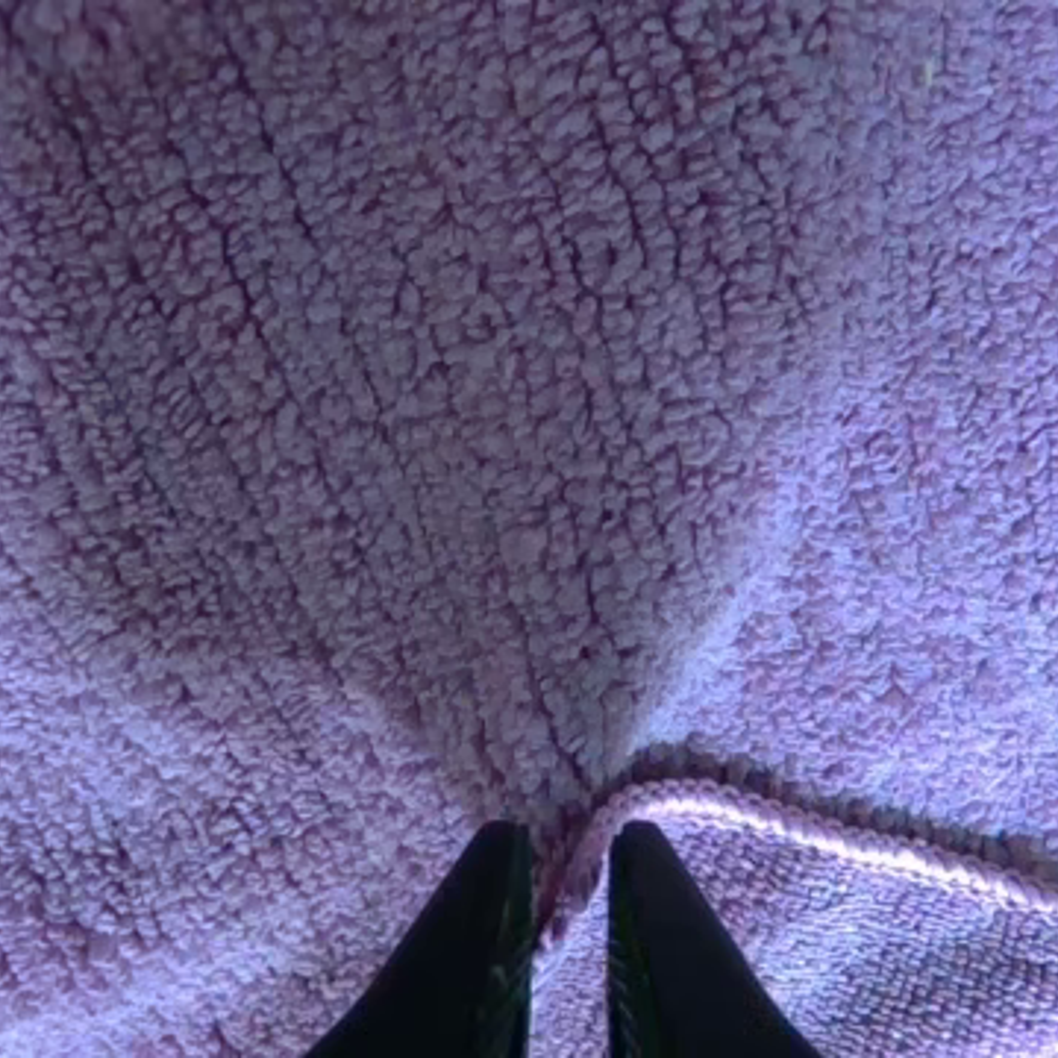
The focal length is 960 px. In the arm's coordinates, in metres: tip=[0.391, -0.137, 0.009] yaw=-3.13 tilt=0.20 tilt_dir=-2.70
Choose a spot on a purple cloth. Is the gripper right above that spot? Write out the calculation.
Purple cloth: at (368, 424)
Spot straight below the gripper: (536, 802)
Offset right in the image ≈ -0.016 m
Offset up in the image ≈ 0.043 m
Image right, in the arm's axes = (cos(yaw), sin(yaw)) = (cos(-3.13), sin(-3.13)) = (-1.000, -0.012)
Image up, in the arm's axes = (-sin(yaw), cos(yaw)) = (0.012, -1.000)
Move = offset right × image right + offset up × image up = -0.016 × (-1.000, -0.012) + 0.043 × (0.012, -1.000) = (0.017, -0.043) m
Goal = tip + move = (0.391, -0.137) + (0.017, -0.043) = (0.408, -0.180) m
Length of the move = √(0.017² + (-0.043)²) = 0.046 m
Lined up (within 0.02 m)? 0.046 ≥ 0.02, so no
